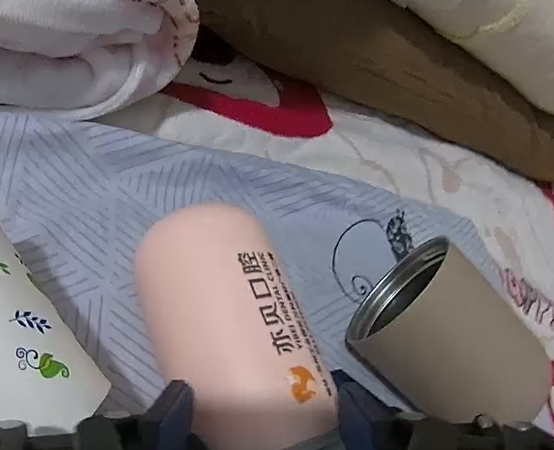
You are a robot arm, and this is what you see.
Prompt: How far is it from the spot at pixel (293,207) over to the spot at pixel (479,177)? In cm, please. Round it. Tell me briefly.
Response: Around 29 cm, point to point.

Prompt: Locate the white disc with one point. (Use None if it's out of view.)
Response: None

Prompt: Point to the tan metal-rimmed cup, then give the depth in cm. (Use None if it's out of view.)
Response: (448,340), 22 cm

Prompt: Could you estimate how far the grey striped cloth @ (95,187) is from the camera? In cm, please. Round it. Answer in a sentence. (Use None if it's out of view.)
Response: The depth is 23 cm.

